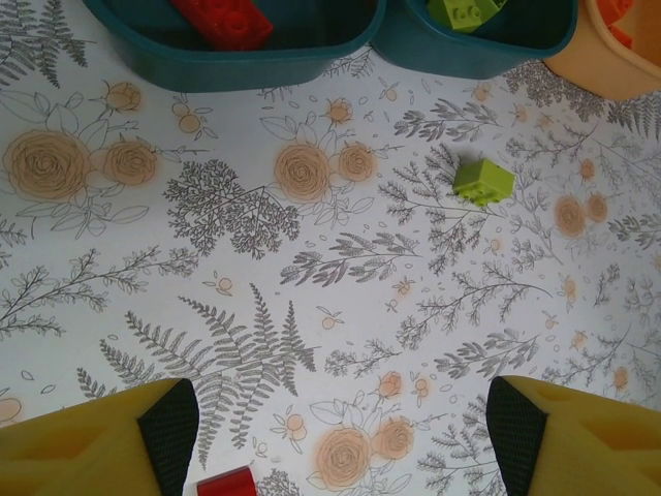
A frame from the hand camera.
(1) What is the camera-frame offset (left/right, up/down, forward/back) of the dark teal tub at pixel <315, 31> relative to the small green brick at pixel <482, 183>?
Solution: Left 12.3 cm, up 10.5 cm, back 1.3 cm.
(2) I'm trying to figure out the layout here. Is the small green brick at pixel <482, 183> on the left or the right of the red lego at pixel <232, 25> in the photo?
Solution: Right.
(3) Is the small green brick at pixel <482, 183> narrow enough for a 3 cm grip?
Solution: No.
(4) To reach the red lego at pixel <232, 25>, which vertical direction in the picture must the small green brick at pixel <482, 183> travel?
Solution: Up.
